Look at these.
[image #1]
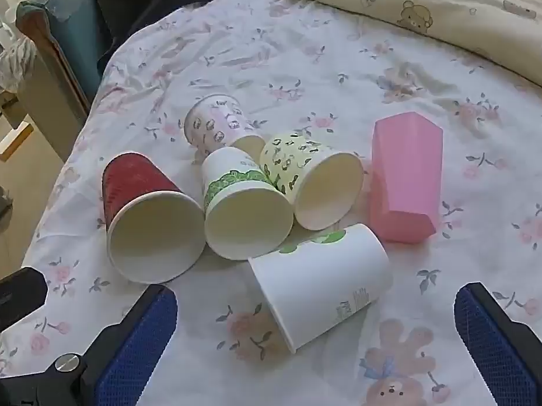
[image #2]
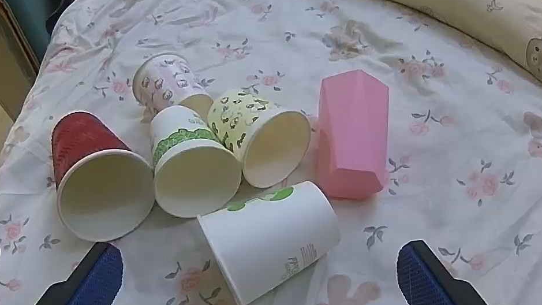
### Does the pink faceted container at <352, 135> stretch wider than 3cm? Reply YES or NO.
YES

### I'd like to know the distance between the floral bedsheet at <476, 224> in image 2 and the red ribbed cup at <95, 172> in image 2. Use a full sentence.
Going straight from the floral bedsheet at <476, 224> in image 2 to the red ribbed cup at <95, 172> in image 2 covers 30.5cm.

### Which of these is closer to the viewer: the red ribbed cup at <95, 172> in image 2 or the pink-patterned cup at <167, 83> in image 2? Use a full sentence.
Measured from the camera, the closer of the red ribbed cup at <95, 172> in image 2 and the pink-patterned cup at <167, 83> in image 2 is the red ribbed cup.

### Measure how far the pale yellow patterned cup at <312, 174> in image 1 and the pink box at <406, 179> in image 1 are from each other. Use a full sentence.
The vector from the pale yellow patterned cup at <312, 174> in image 1 to the pink box at <406, 179> in image 1 has a length of 7.1cm.

